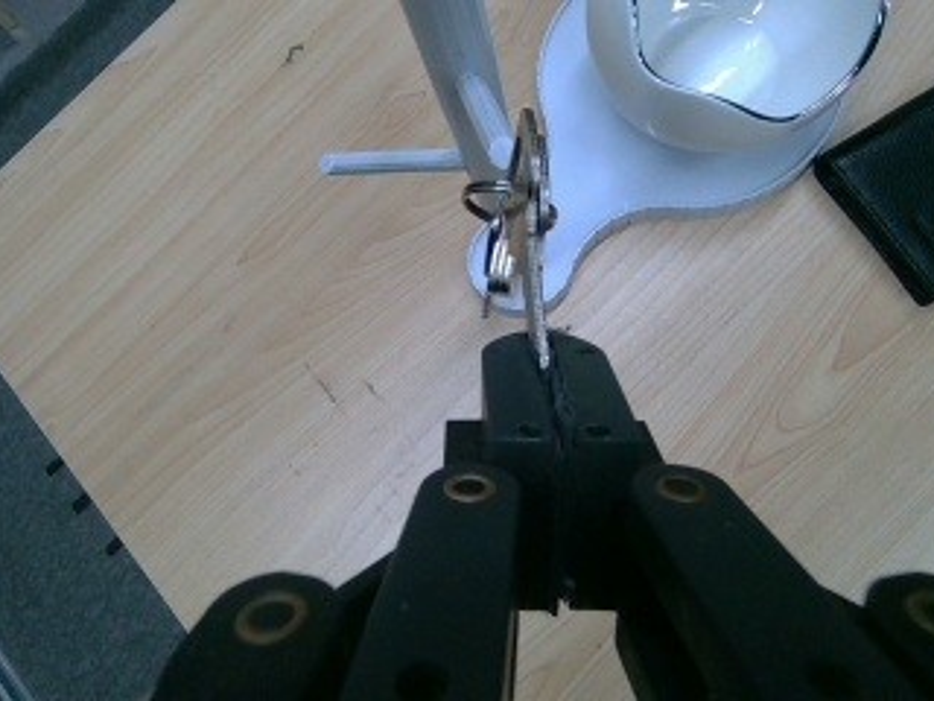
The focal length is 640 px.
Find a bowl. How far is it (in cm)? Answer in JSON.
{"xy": [725, 71], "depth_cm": 34.4}
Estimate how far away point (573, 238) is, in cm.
34.4
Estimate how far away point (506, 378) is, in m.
0.104
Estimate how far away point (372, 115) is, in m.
0.393
